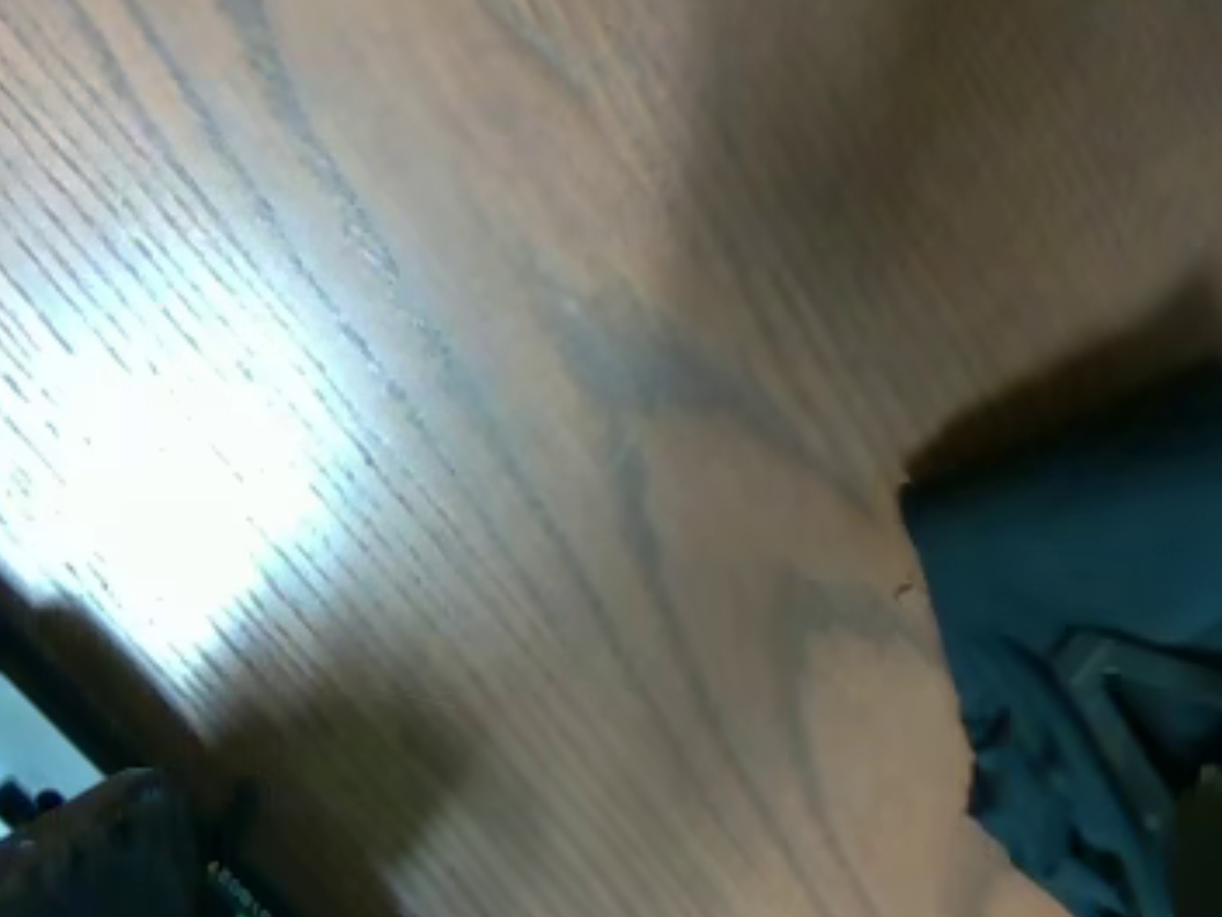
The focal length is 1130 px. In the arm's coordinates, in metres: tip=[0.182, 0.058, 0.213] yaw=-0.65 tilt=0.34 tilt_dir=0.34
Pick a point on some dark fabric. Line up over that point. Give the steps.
Dark fabric: at (1175, 533)
Where the gripper would land: (527, 410)
Offset right in the image ≈ 0.176 m
Offset up in the image ≈ -0.031 m
Image right, in the arm's axes = (cos(yaw), sin(yaw)) = (cos(-0.65), sin(-0.65)) = (0.796, -0.605)
Image up, in the arm's axes = (-sin(yaw), cos(yaw)) = (0.605, 0.796)
Move = offset right × image right + offset up × image up = 0.176 × (0.796, -0.605) + (-0.031) × (0.605, 0.796) = (0.121, -0.131) m
Goal = tip + move = (0.182, 0.058) + (0.121, -0.131) = (0.303, -0.073) m
Distance to move = √(0.121² + (-0.131)²) = 0.178 m
Already lined up (within 0.02 m)? 0.178 ≥ 0.02, so no
